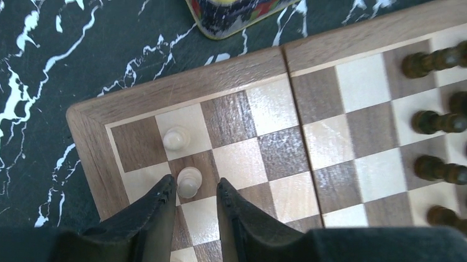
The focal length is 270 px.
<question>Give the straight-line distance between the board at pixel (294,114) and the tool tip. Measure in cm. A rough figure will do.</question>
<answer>8</answer>
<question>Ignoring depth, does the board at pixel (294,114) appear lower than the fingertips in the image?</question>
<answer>no</answer>
